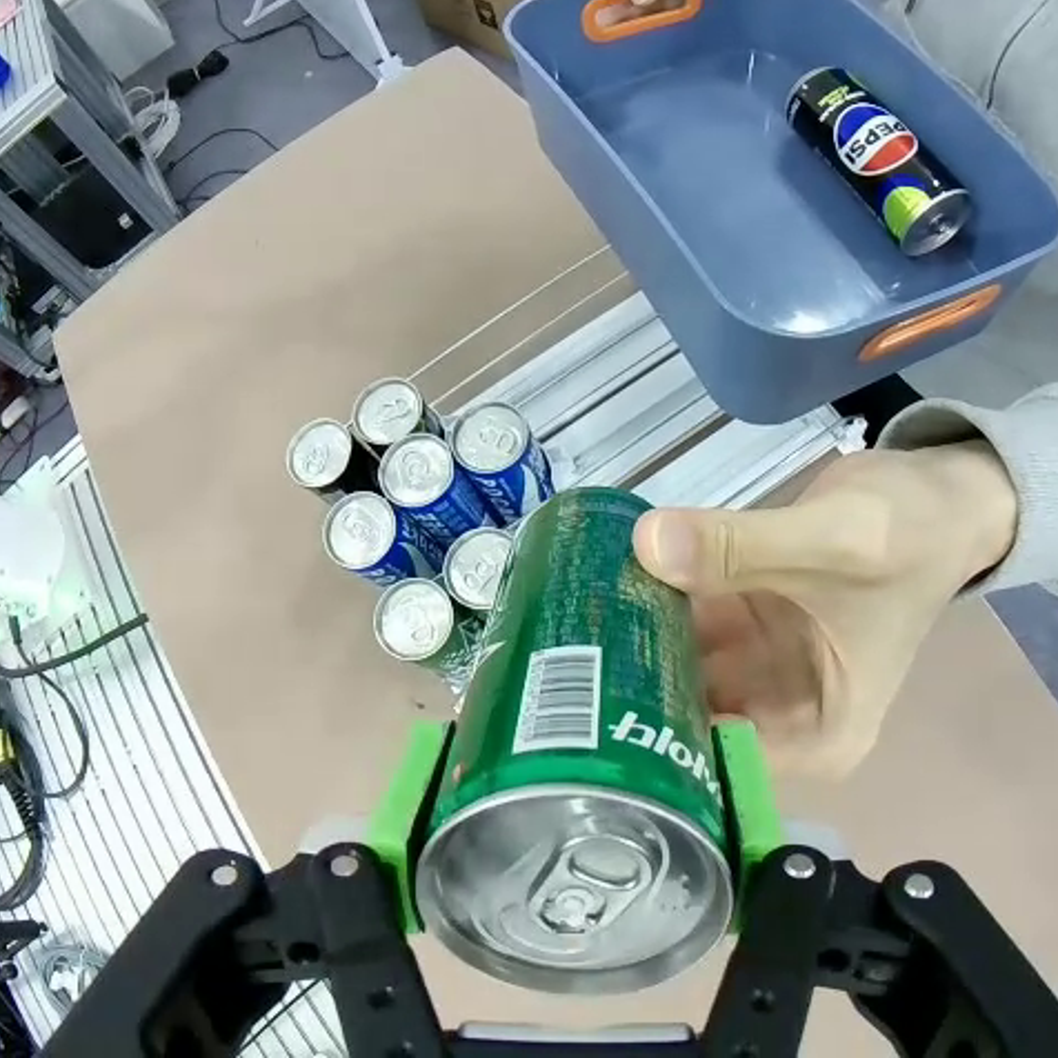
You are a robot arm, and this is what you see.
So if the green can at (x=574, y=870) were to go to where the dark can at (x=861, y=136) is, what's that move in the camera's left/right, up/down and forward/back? right by 15.7 cm, up by 26.3 cm, forward by 25.9 cm
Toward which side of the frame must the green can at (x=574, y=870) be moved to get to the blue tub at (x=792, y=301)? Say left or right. right
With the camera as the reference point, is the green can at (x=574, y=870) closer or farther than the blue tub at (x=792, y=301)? closer
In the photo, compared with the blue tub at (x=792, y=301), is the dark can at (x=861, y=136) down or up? up
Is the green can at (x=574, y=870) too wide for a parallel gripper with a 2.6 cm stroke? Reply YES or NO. YES
